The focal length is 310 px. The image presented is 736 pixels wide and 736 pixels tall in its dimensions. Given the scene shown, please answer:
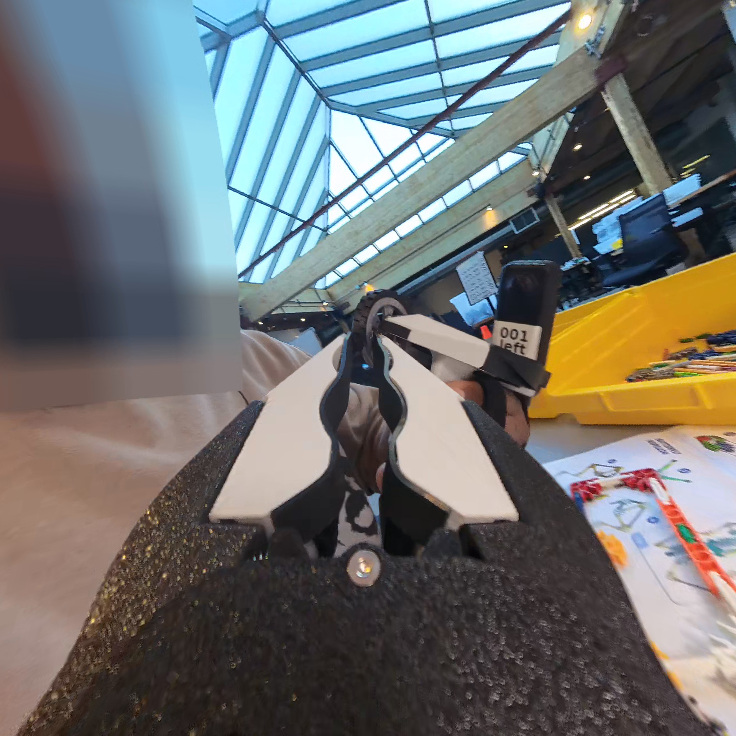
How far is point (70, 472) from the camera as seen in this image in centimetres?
18.5

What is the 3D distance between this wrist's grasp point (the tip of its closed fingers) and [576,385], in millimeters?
367

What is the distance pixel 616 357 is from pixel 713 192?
333.8cm

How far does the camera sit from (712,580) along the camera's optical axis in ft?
0.511

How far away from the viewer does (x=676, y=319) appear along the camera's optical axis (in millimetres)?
467

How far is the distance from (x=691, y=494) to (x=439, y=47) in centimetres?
664.3

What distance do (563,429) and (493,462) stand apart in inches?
15.41

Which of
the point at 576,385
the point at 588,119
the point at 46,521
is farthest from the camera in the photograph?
the point at 588,119

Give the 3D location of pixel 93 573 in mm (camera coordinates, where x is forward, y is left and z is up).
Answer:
(164, 146, -109)

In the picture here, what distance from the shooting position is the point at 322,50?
451.4 cm

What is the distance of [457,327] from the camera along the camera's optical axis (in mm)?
3228

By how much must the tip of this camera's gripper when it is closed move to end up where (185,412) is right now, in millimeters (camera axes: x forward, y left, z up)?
(110, 155, -52)

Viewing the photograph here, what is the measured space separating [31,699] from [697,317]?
0.727 metres

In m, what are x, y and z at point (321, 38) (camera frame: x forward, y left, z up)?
(4.343, 0.661, 4.634)

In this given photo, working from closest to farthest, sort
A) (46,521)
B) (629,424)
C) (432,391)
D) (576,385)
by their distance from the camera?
(432,391)
(46,521)
(629,424)
(576,385)

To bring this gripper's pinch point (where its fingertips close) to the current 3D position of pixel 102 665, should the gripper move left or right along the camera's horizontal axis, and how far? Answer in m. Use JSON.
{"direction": "left", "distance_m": 0.038}

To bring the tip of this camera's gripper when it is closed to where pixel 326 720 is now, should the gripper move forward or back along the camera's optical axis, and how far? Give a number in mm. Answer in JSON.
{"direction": "back", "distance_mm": 115}

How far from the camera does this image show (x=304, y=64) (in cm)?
466.0

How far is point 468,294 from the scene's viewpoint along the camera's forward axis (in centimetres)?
227.6

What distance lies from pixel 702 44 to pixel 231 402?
764.9 cm

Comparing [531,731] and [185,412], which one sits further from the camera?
[185,412]

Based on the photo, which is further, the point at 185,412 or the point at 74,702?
the point at 185,412

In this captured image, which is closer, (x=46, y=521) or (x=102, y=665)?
(x=102, y=665)

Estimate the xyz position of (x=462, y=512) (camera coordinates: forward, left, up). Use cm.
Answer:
(6.4, -2.0, -3.0)

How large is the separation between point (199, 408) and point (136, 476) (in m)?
0.079

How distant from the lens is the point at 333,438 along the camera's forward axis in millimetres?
87

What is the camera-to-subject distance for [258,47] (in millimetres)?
4150
